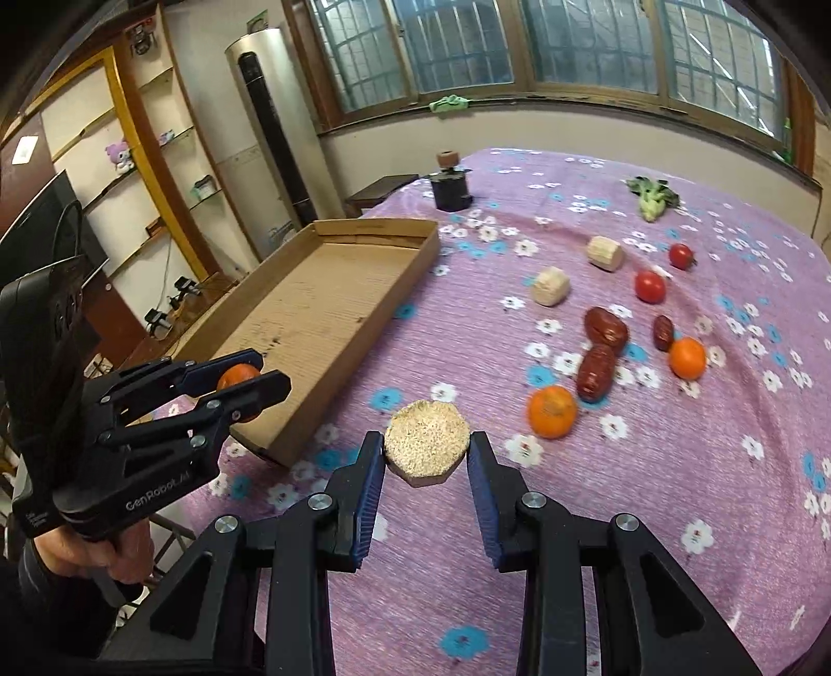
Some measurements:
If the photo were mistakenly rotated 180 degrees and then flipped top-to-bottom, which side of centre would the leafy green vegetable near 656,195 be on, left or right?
Left.
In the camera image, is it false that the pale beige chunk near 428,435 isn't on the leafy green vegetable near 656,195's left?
Yes.
